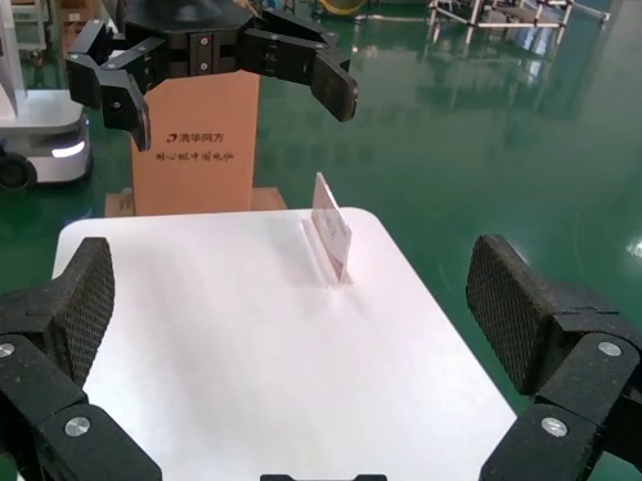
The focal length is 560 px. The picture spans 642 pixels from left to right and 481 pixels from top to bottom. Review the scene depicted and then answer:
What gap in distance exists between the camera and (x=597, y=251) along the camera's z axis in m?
2.295

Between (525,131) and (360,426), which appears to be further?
(525,131)

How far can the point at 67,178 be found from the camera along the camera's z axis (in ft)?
7.498

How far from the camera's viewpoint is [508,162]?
2.853 m

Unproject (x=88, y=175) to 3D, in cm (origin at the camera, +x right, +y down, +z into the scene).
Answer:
(-101.9, -28.3, 234.8)

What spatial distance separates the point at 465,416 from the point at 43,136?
7.017 feet

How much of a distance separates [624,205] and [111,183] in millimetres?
2226

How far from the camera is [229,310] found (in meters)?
0.783

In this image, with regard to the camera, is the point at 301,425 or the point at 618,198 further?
the point at 618,198

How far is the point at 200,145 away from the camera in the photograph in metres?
1.647

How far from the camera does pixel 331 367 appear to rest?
71.2 centimetres

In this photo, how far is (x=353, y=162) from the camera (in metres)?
2.784

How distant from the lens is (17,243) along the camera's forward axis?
6.306ft

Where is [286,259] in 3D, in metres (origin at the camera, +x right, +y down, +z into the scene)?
(-0.058, 0.029, 0.895)

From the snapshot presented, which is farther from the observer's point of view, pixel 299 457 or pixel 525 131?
pixel 525 131

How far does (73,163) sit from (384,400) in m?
2.007

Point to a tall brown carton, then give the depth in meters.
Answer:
[197, 161], 1.674 meters

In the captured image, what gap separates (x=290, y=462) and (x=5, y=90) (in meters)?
2.149
